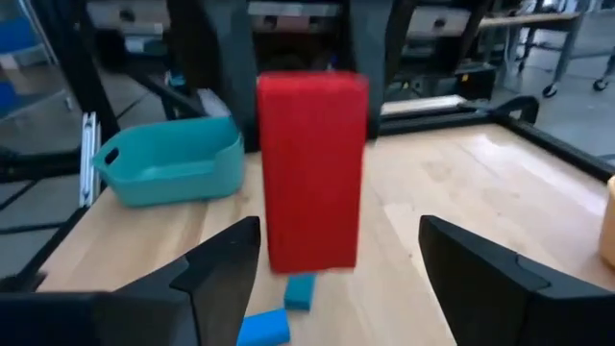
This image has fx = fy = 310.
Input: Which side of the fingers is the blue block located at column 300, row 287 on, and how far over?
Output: 19 millimeters to the left.
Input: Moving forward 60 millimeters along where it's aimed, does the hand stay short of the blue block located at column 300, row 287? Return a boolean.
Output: True
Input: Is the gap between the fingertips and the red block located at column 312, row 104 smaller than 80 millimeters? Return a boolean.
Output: True
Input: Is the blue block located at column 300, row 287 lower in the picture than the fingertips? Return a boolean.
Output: True.
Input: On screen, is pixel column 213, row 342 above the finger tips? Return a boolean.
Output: False.
